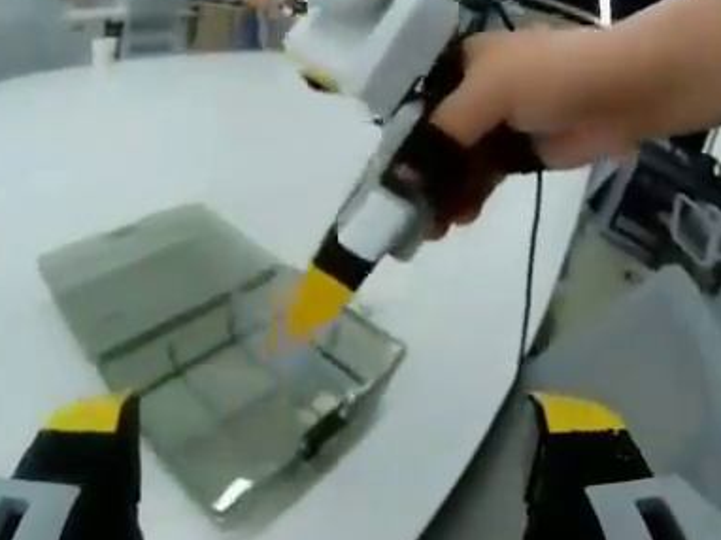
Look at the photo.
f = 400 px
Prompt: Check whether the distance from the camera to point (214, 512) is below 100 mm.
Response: No

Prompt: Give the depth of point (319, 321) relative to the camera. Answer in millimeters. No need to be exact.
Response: 216

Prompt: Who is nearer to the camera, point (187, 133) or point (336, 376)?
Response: point (336, 376)

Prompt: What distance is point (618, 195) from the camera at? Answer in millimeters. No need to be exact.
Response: 2623

